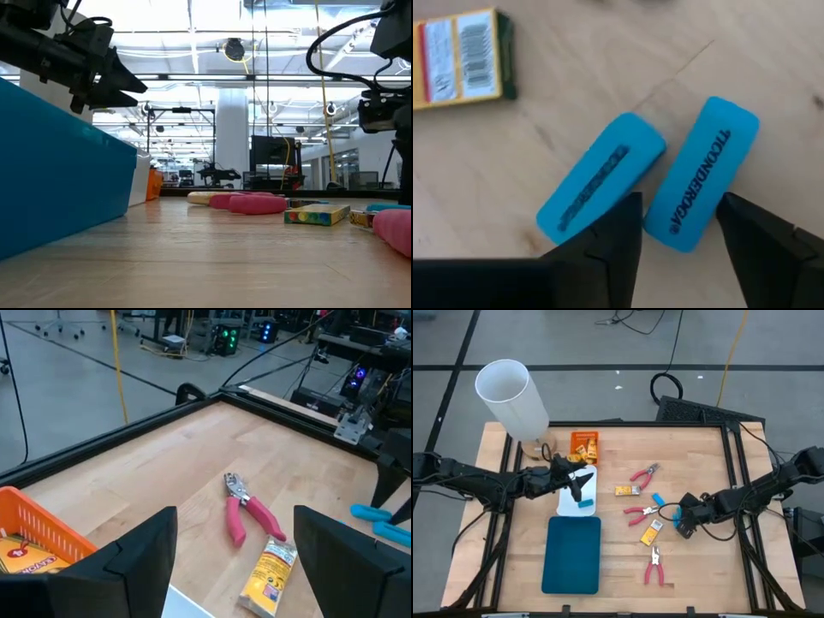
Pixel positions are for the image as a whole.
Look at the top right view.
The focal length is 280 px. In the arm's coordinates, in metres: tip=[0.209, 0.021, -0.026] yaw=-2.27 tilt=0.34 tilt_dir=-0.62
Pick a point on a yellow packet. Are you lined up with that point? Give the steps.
Yellow packet: pixel (446, 59)
Going straight down, the gripper lands at: (682, 201)
Error right in the image ≈ -0.080 m
Error up in the image ≈ 0.052 m
Image right, in the arm's axes = (cos(yaw), sin(yaw)) = (cos(-2.27), sin(-2.27)) = (-0.644, -0.765)
Image up, in the arm's axes = (-sin(yaw), cos(yaw)) = (0.765, -0.644)
Move = error right * image right + error up * image up = -0.080 * (-0.644, -0.765) + 0.052 * (0.765, -0.644) = (0.091, 0.028) m
New position = tip + move = (0.209, 0.021) + (0.091, 0.028) = (0.300, 0.049) m
Length of the move = sqrt(0.091^2 + 0.028^2) = 0.095 m
Lined up (within 0.02 m)? 0.095 >= 0.02, so no
